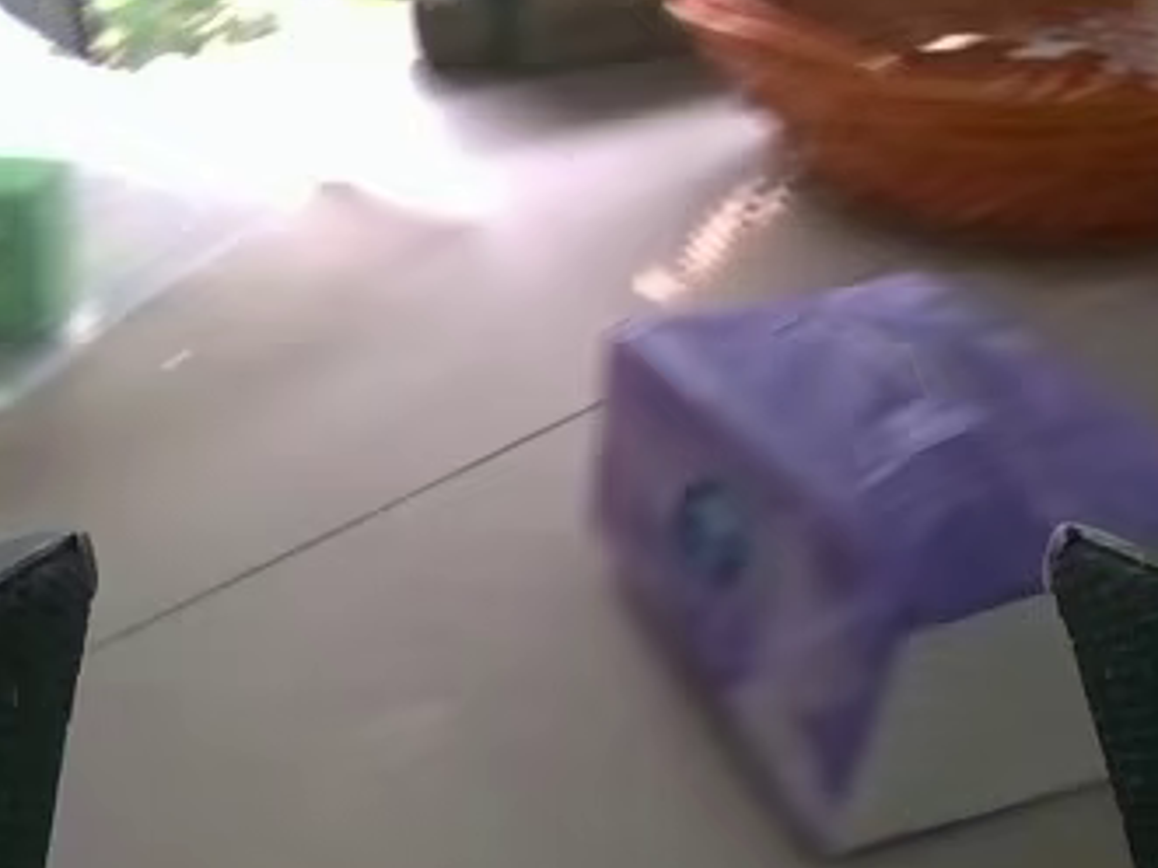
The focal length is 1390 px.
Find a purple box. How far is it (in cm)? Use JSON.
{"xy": [837, 477], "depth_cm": 25.1}
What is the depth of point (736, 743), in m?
0.277
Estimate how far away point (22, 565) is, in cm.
8.8
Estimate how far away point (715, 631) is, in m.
0.283
